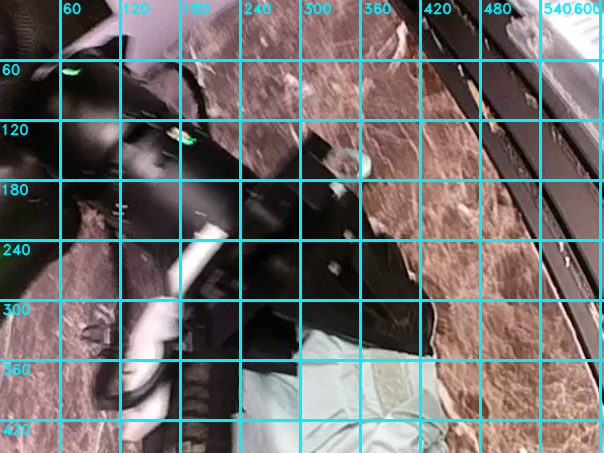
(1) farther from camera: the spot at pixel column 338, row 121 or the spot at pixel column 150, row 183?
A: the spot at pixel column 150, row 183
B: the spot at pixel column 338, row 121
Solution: B
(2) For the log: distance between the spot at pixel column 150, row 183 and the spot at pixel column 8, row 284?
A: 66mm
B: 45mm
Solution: A
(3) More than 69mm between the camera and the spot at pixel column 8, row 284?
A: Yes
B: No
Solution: A
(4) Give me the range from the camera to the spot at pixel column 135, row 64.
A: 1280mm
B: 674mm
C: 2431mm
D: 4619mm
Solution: B
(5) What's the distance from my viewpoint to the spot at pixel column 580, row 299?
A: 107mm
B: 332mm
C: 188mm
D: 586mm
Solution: C
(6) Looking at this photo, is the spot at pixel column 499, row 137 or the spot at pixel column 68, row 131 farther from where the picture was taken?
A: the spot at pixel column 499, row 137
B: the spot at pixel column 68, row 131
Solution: A
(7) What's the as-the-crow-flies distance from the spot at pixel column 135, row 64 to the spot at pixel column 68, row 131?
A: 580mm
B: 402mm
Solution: A
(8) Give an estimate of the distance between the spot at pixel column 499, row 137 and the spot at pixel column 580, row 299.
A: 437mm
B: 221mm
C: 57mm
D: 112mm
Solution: D
